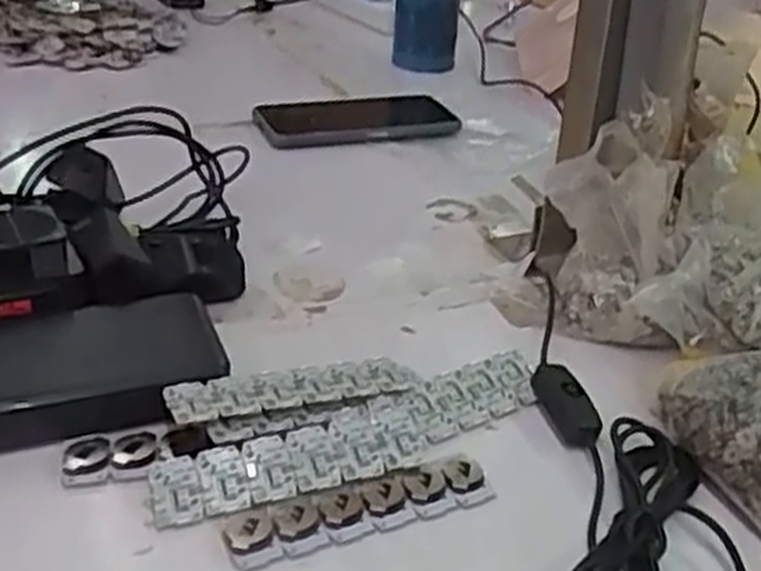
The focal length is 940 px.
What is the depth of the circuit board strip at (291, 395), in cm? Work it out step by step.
Endpoints: (165, 407), (415, 373)
True size ≈ 10.9 cm
Size in pixels = √((415 − 165)² + (407 − 373)²) = 252 px
Depth = focal length × true size ÷ size in pixels = 940 × 10.9 ÷ 252 = 40.7 cm
